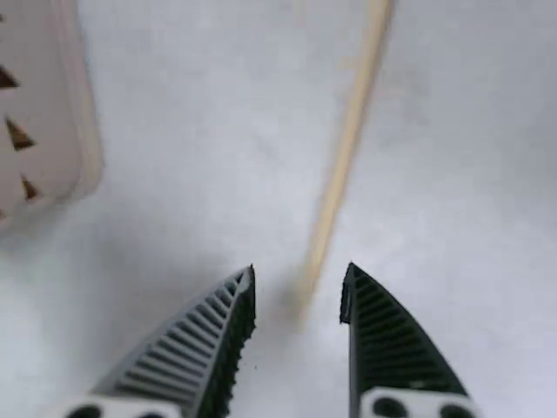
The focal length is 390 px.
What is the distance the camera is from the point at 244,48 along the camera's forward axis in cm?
11.9

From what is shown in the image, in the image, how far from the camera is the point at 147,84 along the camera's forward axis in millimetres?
123

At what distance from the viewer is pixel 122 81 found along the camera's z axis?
123mm

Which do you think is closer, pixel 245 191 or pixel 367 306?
pixel 367 306

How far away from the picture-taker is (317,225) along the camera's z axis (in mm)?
144

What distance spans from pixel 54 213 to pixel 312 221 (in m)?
0.094

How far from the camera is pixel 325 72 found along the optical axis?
4.79 inches

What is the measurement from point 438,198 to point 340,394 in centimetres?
9.9

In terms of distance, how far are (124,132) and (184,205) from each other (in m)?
0.032

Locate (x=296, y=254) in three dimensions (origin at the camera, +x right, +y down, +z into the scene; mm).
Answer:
(10, 19, 149)

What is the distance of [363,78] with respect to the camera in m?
0.122

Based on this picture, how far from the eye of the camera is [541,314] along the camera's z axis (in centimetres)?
15.8

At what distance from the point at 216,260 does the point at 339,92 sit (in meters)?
0.076

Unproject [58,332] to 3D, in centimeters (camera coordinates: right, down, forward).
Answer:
(-8.9, 5.4, 16.8)

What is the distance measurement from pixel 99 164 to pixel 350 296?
9.3 cm

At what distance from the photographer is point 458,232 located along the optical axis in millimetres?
143

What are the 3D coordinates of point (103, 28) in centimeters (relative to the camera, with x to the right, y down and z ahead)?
(-4.9, -5.2, 11.7)

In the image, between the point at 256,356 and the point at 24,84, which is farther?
the point at 256,356

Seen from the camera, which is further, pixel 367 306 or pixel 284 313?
pixel 284 313

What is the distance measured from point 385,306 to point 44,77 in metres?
0.120

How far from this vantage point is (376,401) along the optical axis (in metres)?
0.076
